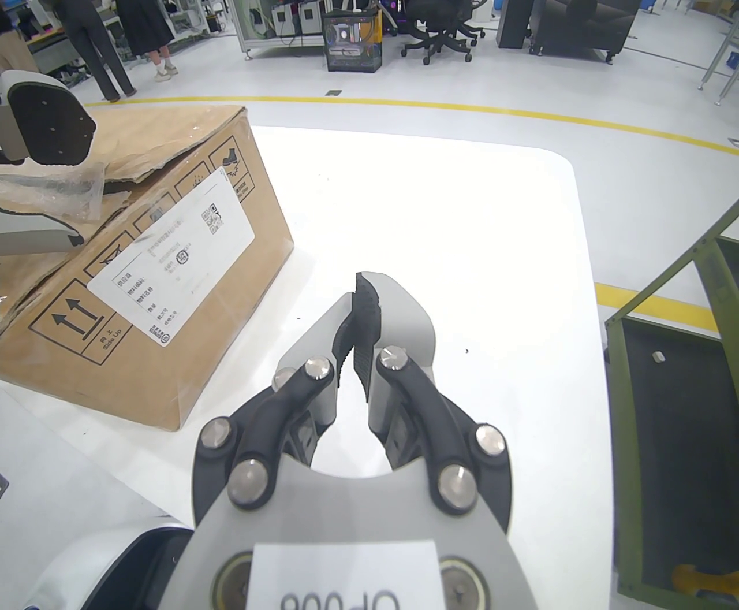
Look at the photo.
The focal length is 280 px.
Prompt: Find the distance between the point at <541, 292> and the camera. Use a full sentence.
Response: The point at <541, 292> has a depth from the camera of 285 millimetres.

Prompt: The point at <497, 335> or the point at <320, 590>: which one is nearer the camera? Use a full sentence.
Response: Of the point at <320, 590> and the point at <497, 335>, the one nearer the lens is the point at <320, 590>.

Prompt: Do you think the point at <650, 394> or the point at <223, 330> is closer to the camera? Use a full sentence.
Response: Looking at the point at <650, 394> and the point at <223, 330>, the camera sits closer to the point at <223, 330>.

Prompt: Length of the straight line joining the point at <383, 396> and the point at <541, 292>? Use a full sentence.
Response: The estimated distance from the point at <541, 292> to the point at <383, 396> is 275 millimetres.

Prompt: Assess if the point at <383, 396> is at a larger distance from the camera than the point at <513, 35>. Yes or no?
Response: no

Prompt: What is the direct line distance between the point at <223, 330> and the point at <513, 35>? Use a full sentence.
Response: As the crow flies, the point at <223, 330> to the point at <513, 35> is 3946 millimetres.

